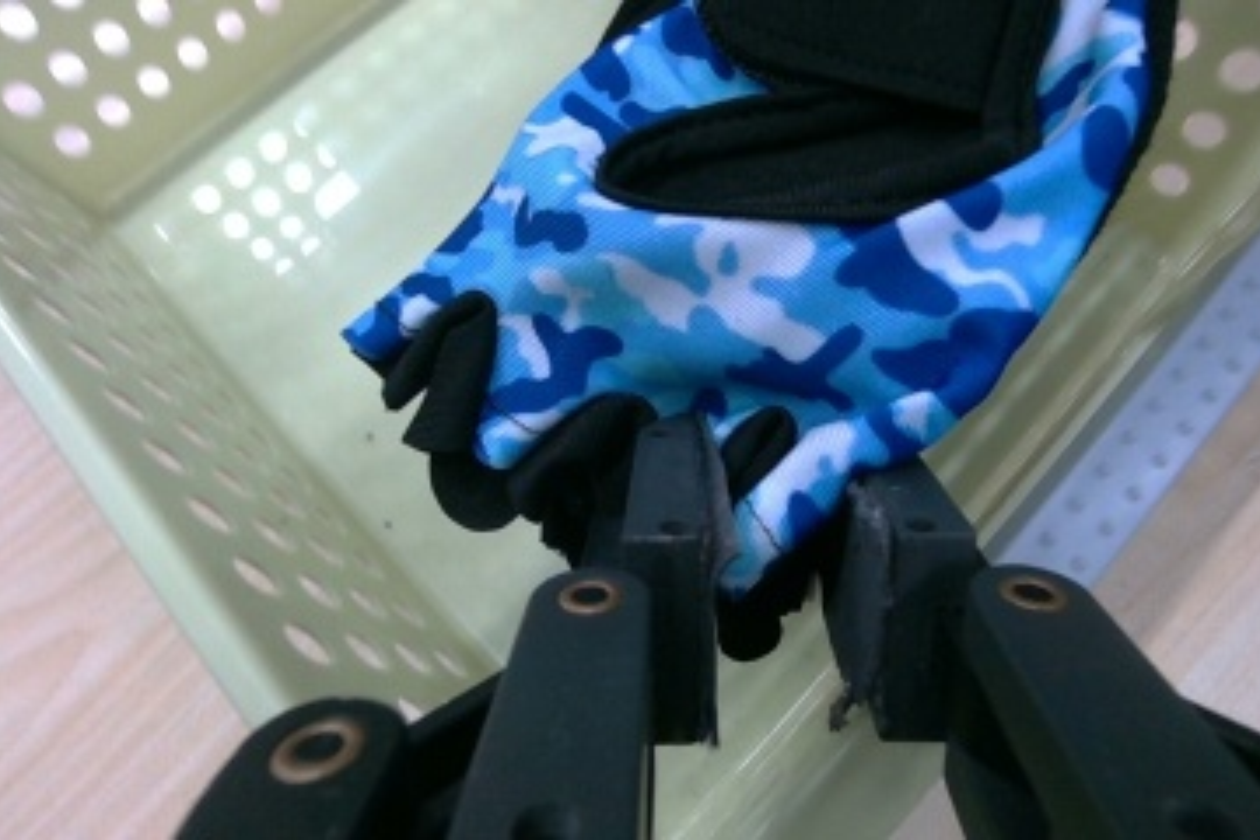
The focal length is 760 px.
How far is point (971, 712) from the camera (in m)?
0.071
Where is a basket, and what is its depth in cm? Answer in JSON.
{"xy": [211, 145], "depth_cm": 25.1}
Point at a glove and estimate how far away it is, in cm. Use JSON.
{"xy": [768, 243], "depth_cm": 8.1}
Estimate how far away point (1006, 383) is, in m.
0.189
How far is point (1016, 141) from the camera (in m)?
0.082
